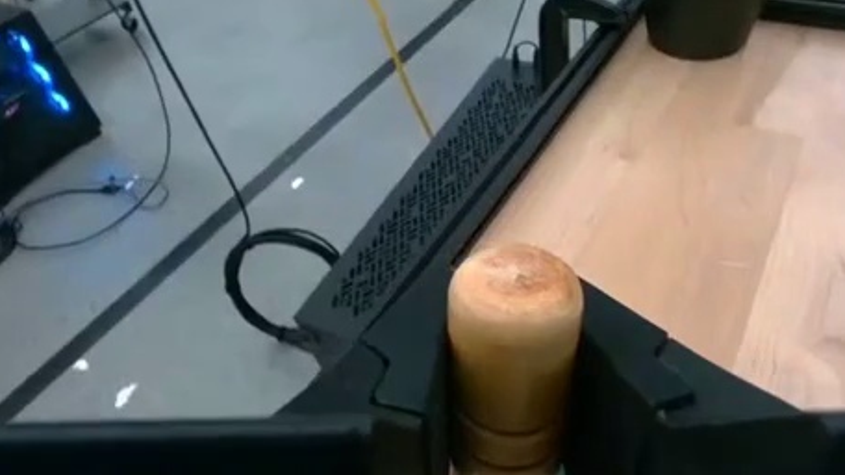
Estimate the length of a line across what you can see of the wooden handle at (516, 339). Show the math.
Actual size ~ 3.0 cm
Edges: (516, 245), (516, 468)
Apparent size = 468 - 245 = 223 px
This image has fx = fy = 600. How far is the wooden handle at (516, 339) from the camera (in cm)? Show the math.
Distance from the camera = focal length * actual size / apparent size = 600 * 3.0 / 223 = 8.1 cm
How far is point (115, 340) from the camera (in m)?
1.464
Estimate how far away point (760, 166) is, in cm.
39.5
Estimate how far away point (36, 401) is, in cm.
136.8
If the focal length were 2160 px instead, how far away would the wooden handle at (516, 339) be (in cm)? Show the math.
Distance from the camera = focal length * actual size / apparent size = 2160 * 3.0 / 223 = 29.1 cm
